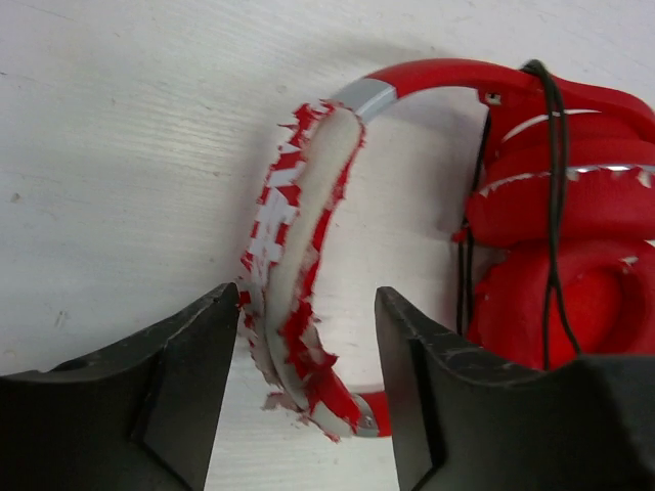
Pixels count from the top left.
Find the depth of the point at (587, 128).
6.2 inches
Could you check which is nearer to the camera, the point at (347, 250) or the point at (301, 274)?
the point at (301, 274)
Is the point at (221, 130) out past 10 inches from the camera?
no
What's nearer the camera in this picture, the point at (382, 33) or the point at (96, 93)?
the point at (96, 93)
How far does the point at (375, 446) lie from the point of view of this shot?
8.3 inches
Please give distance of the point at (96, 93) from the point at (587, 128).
7.3 inches
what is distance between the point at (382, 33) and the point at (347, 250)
3.8 inches
